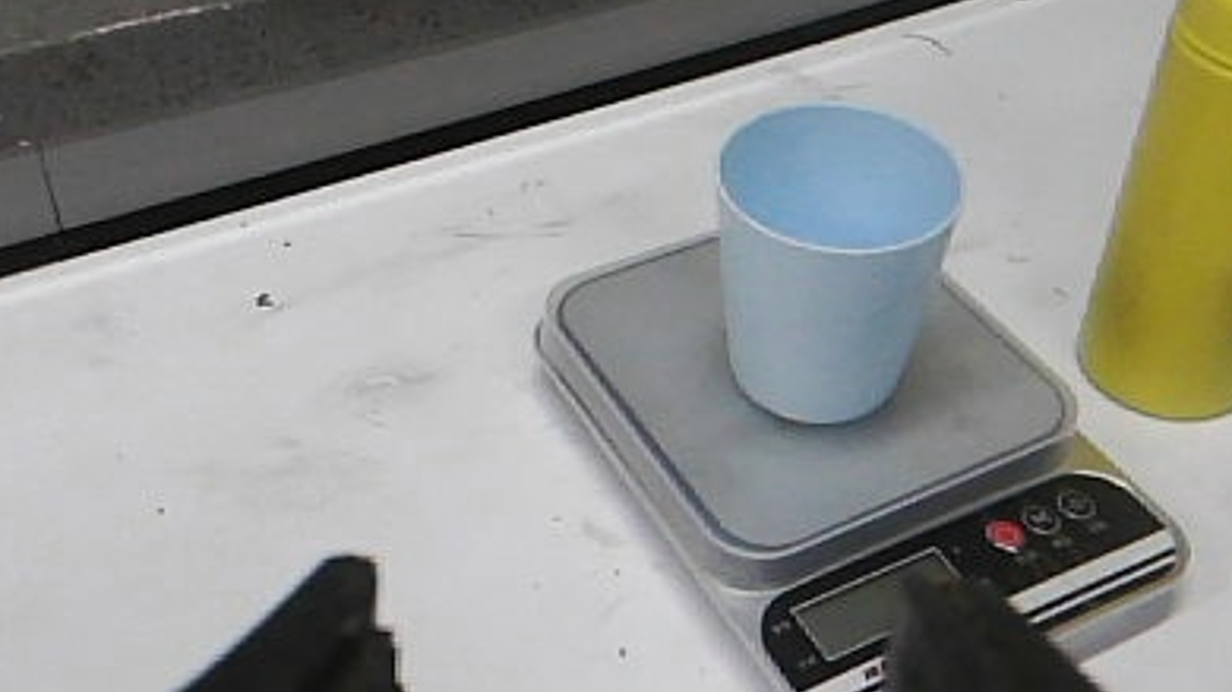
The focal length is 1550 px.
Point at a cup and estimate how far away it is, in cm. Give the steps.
Pixel: (841, 197)
Opposite edges: (840, 105), (840, 421)
Size in the image = 421 - 105 = 316 px
True size: about 10.1 cm
Distance = focal length * true size / size in the image = 1550 * 10.1 / 316 = 49.5 cm
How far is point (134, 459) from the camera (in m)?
0.535
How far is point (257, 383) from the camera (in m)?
0.565
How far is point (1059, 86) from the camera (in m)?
0.737
